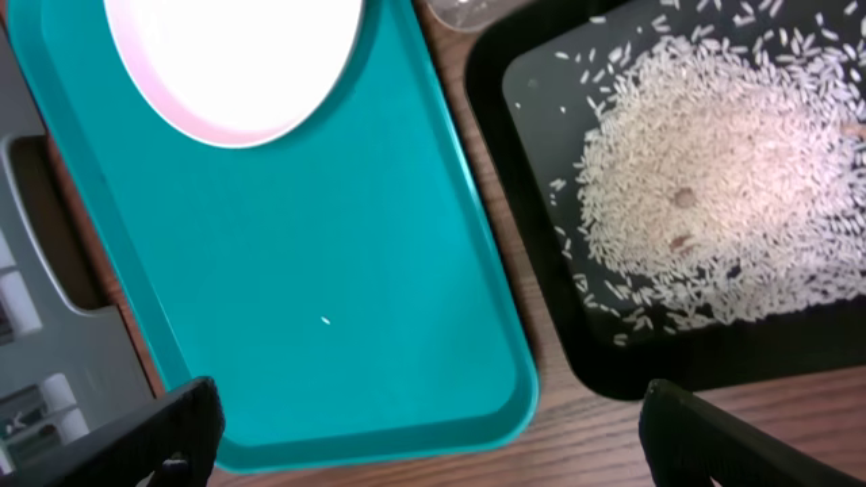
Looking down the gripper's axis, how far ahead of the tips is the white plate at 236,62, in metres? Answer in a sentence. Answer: The forward offset of the white plate at 236,62 from the gripper's fingertips along the tool axis is 0.227 metres.
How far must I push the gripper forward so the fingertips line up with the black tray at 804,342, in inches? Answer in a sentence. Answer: The forward distance from the fingertips along the gripper's axis to the black tray at 804,342 is 3.5 inches.
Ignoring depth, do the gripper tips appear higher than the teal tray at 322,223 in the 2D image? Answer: No.
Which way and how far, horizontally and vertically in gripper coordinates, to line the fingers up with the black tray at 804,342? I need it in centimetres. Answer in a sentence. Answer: The sideways and vertical offset from the gripper's axis to the black tray at 804,342 is 17.0 centimetres to the right and 5.3 centimetres down.
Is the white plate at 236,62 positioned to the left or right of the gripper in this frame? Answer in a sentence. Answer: In the photo, the white plate at 236,62 is found to the left of the gripper.
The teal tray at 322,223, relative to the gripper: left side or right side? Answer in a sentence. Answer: For alignment with the teal tray at 322,223, the direction of travel is left.
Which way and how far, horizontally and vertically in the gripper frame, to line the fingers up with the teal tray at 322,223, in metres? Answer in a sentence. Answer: In the gripper's own frame, pointing the fingers straight at the teal tray at 322,223 calls for a shift of 0.071 metres to the left and 0.038 metres down.
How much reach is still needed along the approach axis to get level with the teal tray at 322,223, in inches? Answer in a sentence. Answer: Depth-wise, along the approach, the teal tray at 322,223 lies in front of the fingers by 7.7 inches.
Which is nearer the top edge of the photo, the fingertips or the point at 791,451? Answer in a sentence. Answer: The fingertips are closer to the top edge than the point at 791,451.
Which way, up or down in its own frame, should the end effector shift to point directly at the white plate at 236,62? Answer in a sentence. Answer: In the tool frame, the vertical direction toward the white plate at 236,62 is up.
